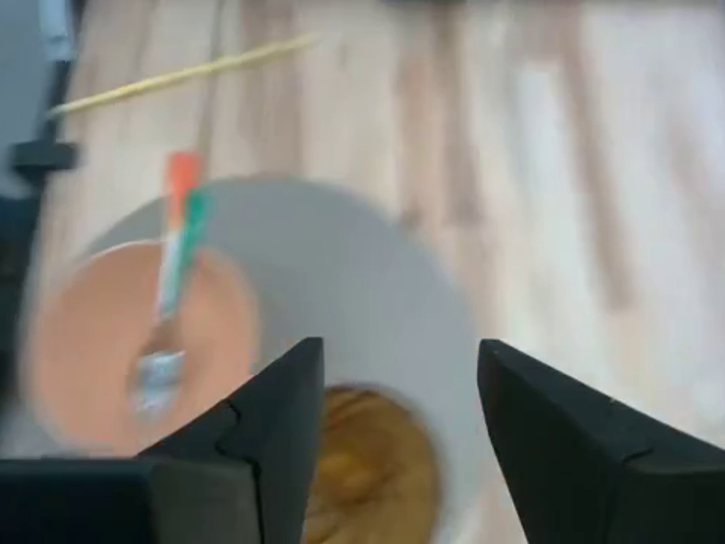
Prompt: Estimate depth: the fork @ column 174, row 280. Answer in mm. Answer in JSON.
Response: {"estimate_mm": 352}

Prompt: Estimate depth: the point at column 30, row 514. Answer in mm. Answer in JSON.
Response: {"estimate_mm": 35}

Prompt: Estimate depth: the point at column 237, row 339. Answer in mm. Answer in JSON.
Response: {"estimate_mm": 359}

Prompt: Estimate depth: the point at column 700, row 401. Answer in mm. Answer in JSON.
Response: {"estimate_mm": 418}

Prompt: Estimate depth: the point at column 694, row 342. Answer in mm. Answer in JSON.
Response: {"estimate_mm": 435}

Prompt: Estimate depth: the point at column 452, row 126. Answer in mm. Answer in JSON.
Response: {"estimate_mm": 493}

